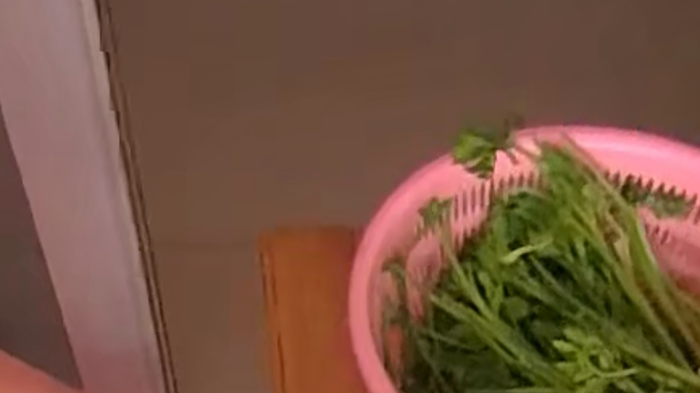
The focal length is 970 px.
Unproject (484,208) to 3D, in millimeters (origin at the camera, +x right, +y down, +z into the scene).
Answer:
(76, 8, 561)

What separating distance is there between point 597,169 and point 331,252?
0.177 metres

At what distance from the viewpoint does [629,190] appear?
1.845 ft

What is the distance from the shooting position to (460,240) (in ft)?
1.853

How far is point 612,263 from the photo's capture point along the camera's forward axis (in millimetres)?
540

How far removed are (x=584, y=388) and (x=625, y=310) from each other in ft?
0.246

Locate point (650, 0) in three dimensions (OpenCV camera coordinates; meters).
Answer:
(0.325, -0.210, 1.100)

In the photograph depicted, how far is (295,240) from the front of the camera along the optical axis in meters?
0.640

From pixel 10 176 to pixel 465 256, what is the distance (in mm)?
345

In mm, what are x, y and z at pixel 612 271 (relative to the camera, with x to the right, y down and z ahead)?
(143, 42, 541)

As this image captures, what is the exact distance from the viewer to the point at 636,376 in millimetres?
482

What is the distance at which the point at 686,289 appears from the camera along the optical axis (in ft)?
1.833

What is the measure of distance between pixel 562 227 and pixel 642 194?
0.213 ft

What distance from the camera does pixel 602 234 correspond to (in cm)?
54.4

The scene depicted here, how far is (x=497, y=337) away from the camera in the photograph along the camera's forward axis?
0.497 meters

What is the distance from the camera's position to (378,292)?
503mm

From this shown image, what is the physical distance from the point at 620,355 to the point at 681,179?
120mm
